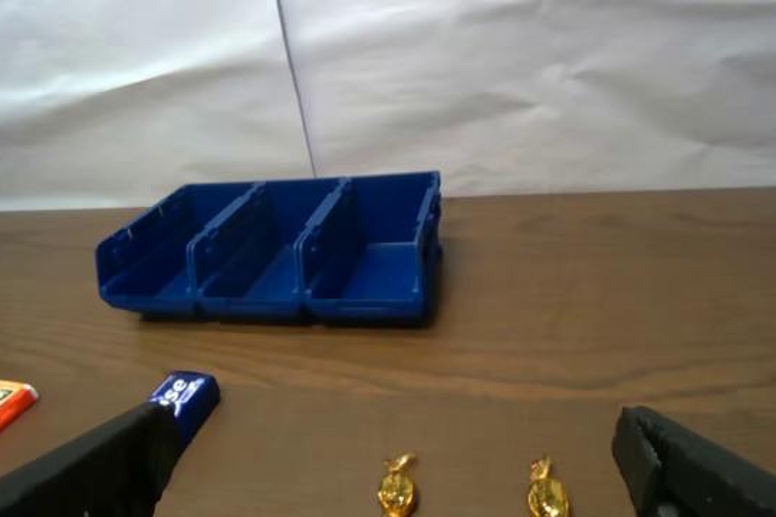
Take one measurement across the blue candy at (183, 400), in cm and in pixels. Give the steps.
Physical span ≈ 3.9 cm
Edges: (163, 382), (204, 419)
Span in pixels = √((204 - 163)² + (419 - 382)²) = 55 px
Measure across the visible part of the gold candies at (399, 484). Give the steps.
Physical span ≈ 2.0 cm
Edges: (379, 485), (415, 484)
Span in pixels = √((415 - 379)² + (485 - 484)²) = 36 px
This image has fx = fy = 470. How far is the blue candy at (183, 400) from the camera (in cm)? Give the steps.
Depth = focal length · physical span / span in pixels = 470 · 3.9 / 55 = 33.3 cm
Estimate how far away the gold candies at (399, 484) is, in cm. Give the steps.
Depth = focal length · physical span / span in pixels = 470 · 2.0 / 36 = 26.1 cm
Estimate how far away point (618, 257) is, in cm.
44.7
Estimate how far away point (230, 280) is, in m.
0.441
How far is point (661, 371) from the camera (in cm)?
32.3
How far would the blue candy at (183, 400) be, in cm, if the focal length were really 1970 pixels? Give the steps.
Depth = focal length · physical span / span in pixels = 1970 · 3.9 / 55 = 139.7 cm
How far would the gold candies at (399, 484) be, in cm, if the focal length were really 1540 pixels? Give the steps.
Depth = focal length · physical span / span in pixels = 1540 · 2.0 / 36 = 85.6 cm
